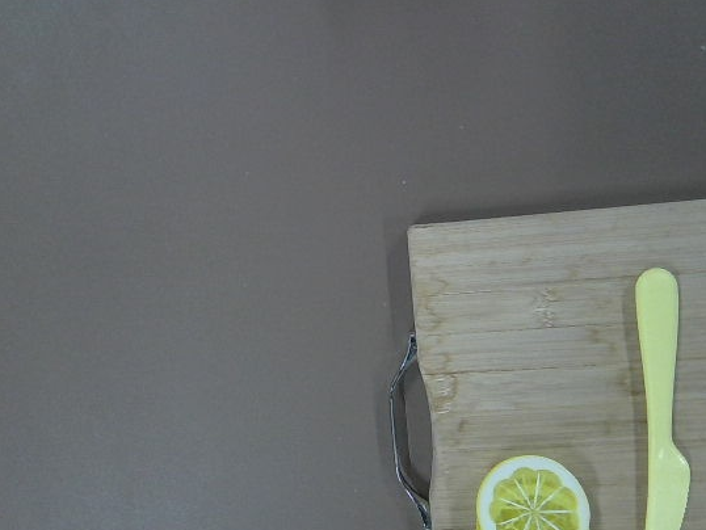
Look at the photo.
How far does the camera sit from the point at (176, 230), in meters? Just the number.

0.371

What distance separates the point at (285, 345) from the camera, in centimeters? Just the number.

36.9

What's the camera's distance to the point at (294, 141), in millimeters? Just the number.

365

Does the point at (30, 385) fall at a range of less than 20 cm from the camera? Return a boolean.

False

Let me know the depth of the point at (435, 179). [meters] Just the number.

0.361

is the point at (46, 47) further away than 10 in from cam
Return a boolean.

True

